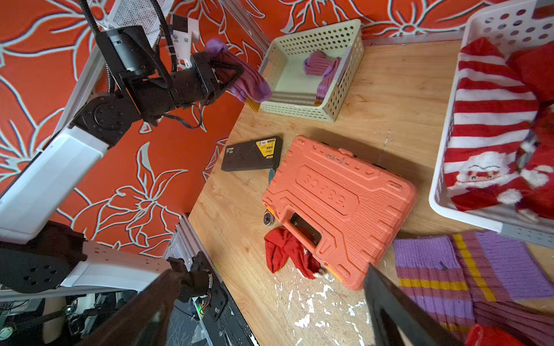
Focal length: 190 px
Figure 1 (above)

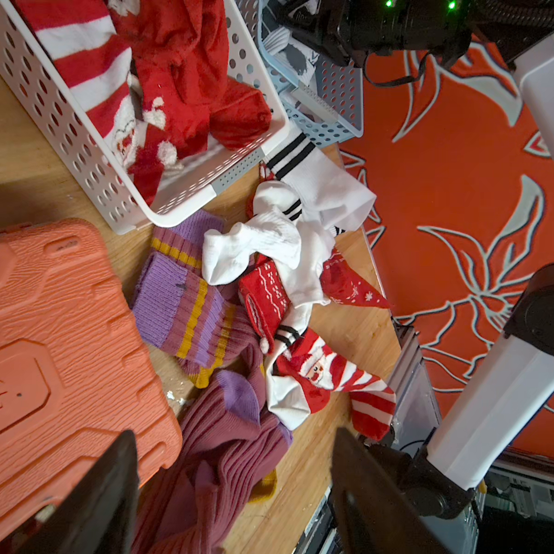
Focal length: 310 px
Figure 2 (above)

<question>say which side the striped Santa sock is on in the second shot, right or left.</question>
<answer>left</answer>
